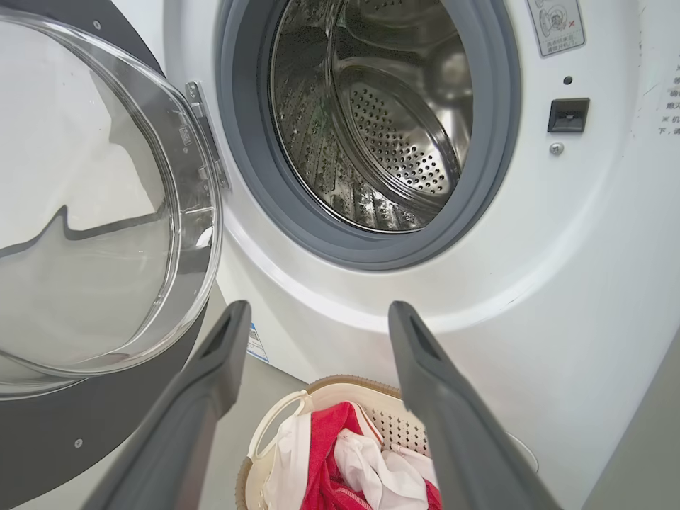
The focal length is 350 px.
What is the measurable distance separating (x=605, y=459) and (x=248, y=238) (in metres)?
0.509

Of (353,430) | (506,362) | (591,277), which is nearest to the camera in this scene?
(591,277)

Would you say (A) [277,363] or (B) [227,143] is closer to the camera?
(B) [227,143]

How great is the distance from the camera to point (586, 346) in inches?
12.21

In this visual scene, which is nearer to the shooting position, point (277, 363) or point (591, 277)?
point (591, 277)

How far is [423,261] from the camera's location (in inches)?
15.25

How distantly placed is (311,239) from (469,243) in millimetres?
212

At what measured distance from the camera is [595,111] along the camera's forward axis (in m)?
0.241

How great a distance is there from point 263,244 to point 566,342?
39.8cm

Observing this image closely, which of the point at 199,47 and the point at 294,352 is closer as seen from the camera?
the point at 199,47

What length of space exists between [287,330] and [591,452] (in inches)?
16.55

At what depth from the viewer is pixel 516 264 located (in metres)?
0.322

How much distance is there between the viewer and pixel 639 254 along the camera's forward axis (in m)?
0.254

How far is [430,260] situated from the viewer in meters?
0.383

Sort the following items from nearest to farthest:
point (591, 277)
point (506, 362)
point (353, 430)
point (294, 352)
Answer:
point (591, 277), point (506, 362), point (353, 430), point (294, 352)

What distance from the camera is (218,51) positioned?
405 millimetres

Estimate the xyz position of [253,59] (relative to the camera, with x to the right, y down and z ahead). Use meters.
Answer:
(-0.109, -0.246, 0.422)

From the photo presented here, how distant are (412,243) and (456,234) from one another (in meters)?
0.049

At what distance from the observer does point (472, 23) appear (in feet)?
0.826

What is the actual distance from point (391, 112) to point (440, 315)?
46.4 cm

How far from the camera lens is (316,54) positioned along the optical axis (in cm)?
63.5

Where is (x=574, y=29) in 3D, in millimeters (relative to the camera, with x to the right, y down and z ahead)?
(149, -144, 225)

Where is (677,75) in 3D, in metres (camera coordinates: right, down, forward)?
(0.188, -0.100, 0.198)
